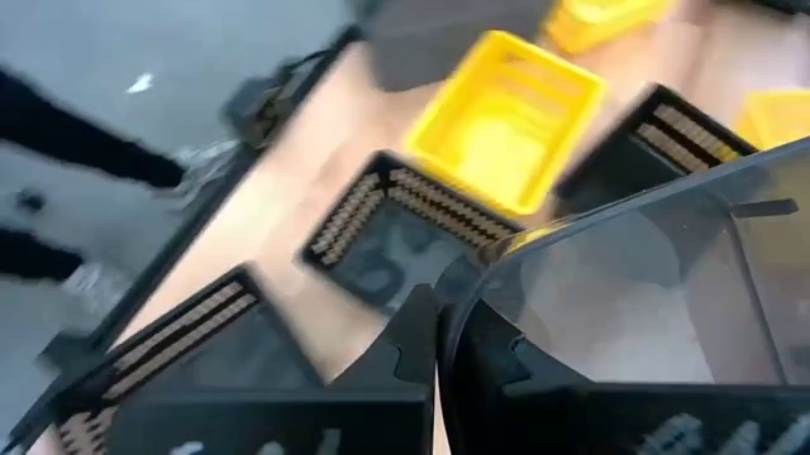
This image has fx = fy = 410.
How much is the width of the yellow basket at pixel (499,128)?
Something like 11.6 cm.
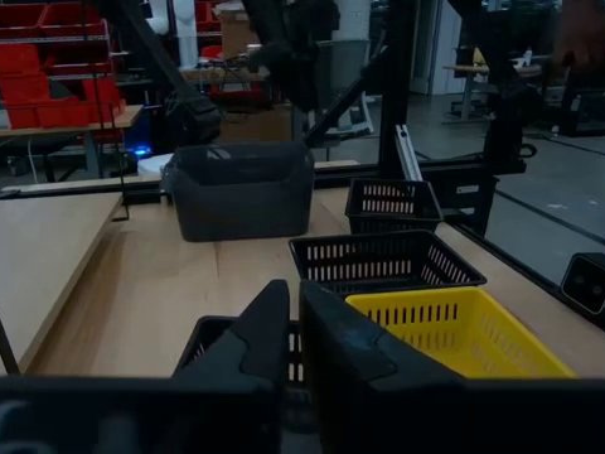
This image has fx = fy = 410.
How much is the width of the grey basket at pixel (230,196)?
Something like 18.6 cm.
